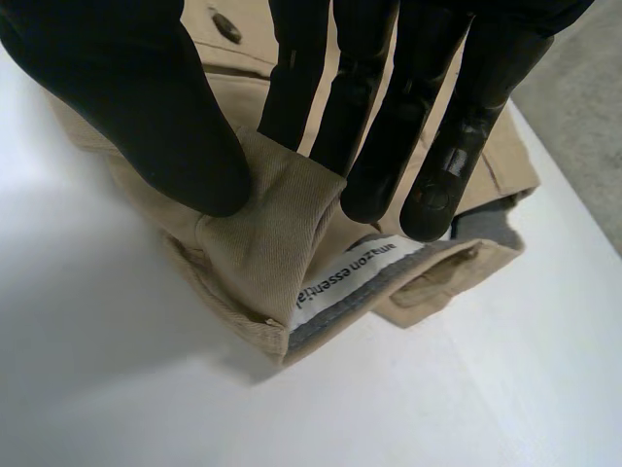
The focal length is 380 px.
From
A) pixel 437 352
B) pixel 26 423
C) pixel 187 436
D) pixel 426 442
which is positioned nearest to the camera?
pixel 26 423

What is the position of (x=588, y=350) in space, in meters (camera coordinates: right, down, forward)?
(0.256, 0.110, 0.345)

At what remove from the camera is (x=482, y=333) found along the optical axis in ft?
0.825

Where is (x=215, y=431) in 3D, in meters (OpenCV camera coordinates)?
(-0.031, 0.068, 0.129)

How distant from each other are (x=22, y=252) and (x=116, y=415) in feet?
0.194

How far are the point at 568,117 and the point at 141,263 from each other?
0.712m

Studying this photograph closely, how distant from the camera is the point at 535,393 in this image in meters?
0.257

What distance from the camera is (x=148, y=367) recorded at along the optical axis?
127 mm

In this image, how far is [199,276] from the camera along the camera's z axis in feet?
0.464

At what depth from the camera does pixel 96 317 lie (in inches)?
4.89

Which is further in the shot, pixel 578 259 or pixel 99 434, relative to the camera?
pixel 578 259

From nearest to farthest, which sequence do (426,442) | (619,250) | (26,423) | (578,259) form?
(26,423)
(426,442)
(578,259)
(619,250)

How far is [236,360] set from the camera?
14.5 cm

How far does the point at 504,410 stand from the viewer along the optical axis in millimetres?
229

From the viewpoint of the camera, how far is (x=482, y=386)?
0.225 metres

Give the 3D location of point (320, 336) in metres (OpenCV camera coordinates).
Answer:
(0.005, 0.043, 0.157)

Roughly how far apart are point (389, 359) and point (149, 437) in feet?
0.380

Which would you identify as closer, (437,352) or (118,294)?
(118,294)

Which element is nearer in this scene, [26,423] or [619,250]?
[26,423]

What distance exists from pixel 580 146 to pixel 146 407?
2.382 feet

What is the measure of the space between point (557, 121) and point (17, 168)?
738 mm

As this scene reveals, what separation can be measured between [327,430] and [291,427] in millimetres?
17

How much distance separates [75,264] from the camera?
12.8 cm
